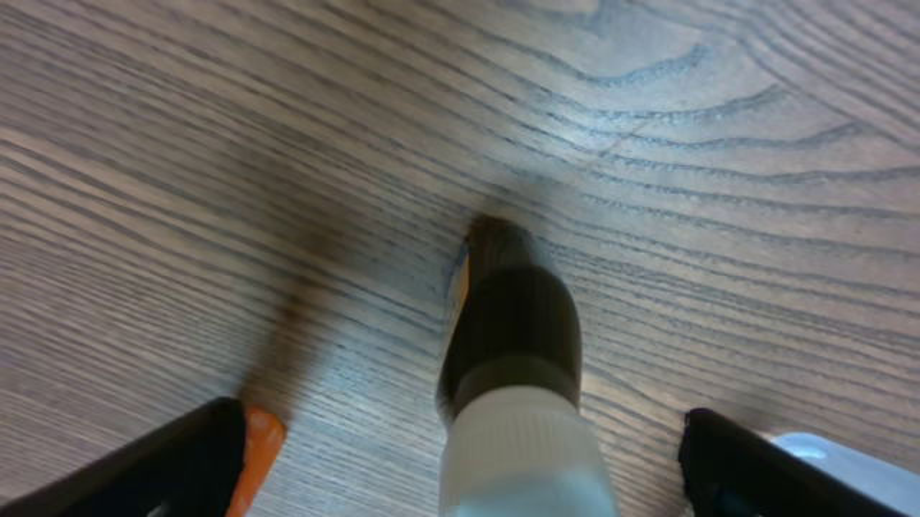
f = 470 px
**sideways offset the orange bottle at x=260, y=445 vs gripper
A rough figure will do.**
Roughly 0.08 metres left.

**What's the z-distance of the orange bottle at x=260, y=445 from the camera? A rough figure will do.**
Estimated at 0.18 metres.

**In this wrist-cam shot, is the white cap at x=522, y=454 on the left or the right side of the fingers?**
The answer is right.

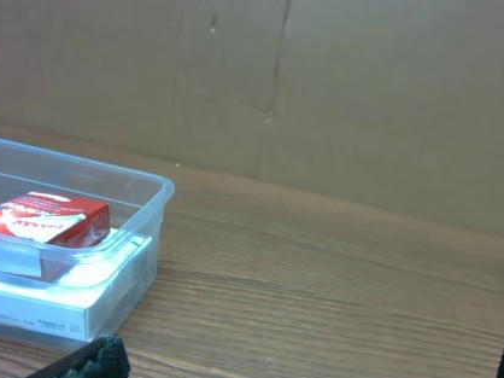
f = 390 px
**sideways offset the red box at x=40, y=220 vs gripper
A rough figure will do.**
Roughly 0.21 metres left.

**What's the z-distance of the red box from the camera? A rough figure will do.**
Estimated at 0.30 metres.

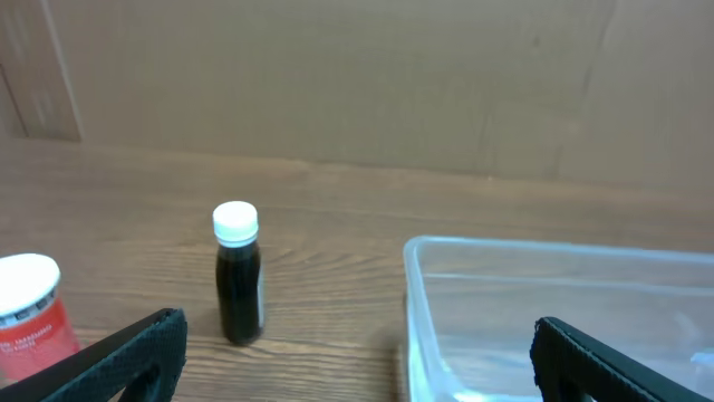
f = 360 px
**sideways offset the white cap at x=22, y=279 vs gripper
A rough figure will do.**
Roughly 0.14 metres left.

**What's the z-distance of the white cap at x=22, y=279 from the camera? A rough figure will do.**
Estimated at 0.15 metres.

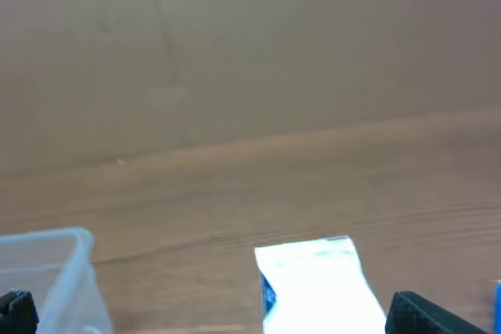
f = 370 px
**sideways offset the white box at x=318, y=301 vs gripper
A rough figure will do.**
Roughly 0.08 metres right.

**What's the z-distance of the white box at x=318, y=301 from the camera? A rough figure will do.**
Estimated at 0.26 metres.

